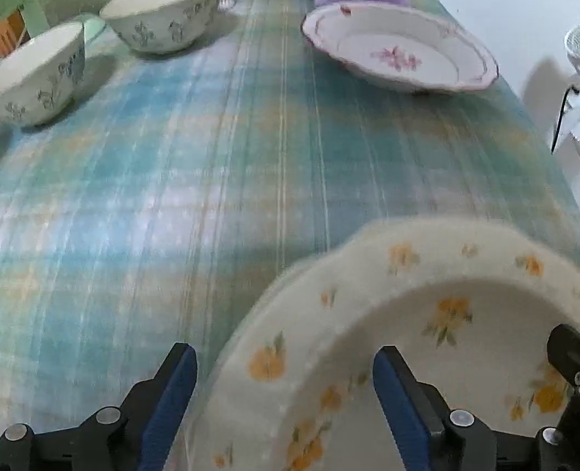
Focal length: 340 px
For the plaid table near 181,185 versus the pink-flowered plate near 395,47, the deeper object is the pink-flowered plate.
From the look of it, the spot at 396,143 is 21.5 cm from the camera.
Given the spot at 379,293 and the spot at 477,27, the farther one from the lens is the spot at 477,27.
